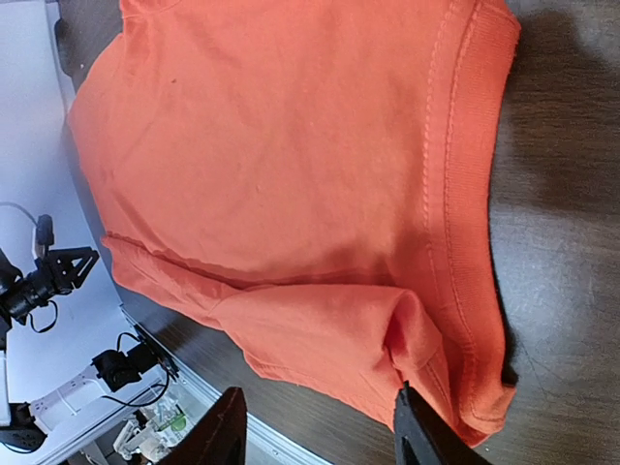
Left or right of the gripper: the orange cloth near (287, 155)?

left

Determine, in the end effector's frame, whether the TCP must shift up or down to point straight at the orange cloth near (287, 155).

up

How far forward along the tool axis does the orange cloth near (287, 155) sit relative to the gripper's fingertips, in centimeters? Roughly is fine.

11 cm

